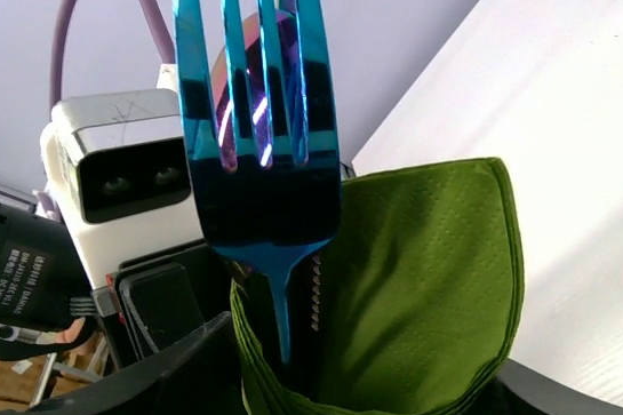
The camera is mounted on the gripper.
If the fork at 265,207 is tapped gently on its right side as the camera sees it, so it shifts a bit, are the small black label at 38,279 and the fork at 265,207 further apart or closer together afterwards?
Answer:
closer together
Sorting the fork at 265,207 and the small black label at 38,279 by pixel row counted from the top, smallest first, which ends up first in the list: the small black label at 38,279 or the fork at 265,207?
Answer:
the fork
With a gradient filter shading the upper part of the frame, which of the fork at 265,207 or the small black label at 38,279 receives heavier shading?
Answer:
the fork
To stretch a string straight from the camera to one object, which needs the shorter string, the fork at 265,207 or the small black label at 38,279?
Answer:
the fork
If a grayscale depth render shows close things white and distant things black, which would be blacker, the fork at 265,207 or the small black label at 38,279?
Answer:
the small black label
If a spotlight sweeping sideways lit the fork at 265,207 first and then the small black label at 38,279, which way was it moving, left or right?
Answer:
left
